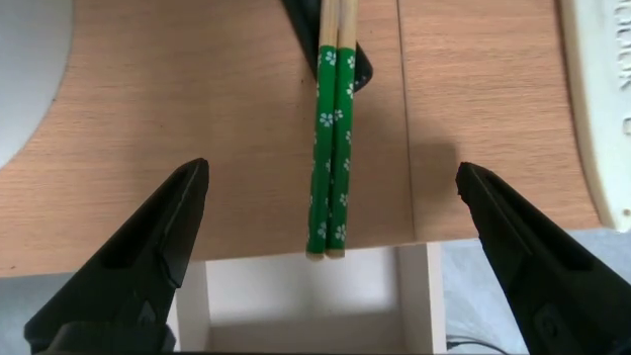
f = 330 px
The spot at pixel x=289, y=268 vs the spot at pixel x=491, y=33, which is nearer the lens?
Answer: The spot at pixel x=491, y=33
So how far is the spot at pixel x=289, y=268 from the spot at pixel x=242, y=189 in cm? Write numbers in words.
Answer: Forty-three centimetres
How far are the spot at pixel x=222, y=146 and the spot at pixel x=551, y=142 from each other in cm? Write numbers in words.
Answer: Sixteen centimetres
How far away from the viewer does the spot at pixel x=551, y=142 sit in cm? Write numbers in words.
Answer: Sixteen centimetres
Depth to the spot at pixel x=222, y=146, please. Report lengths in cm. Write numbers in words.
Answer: Fifteen centimetres
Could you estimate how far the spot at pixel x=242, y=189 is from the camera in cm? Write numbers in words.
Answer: Fifteen centimetres
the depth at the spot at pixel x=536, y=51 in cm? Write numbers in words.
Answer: Seventeen centimetres
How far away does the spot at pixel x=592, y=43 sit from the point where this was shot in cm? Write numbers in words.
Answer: Sixteen centimetres
